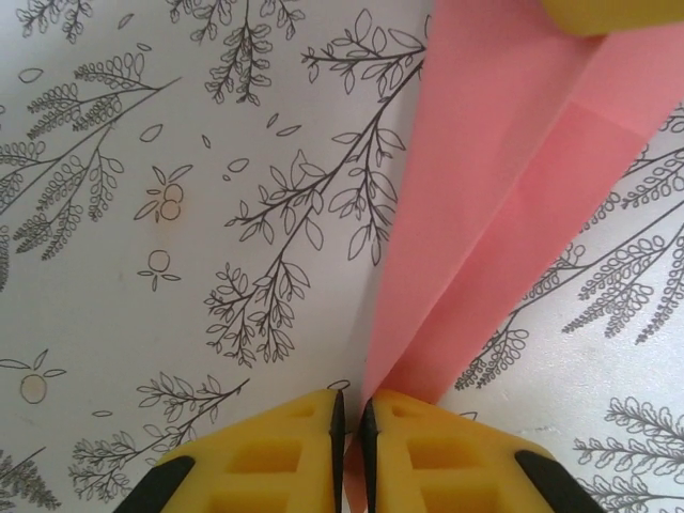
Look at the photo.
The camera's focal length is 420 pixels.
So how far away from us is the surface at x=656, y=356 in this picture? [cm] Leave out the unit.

8

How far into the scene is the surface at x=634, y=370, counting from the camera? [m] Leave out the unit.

0.08

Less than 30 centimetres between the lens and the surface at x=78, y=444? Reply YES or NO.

YES

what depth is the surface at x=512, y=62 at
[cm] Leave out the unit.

8

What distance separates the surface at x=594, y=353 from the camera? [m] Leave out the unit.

0.09

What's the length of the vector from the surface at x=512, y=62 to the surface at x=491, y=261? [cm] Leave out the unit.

4

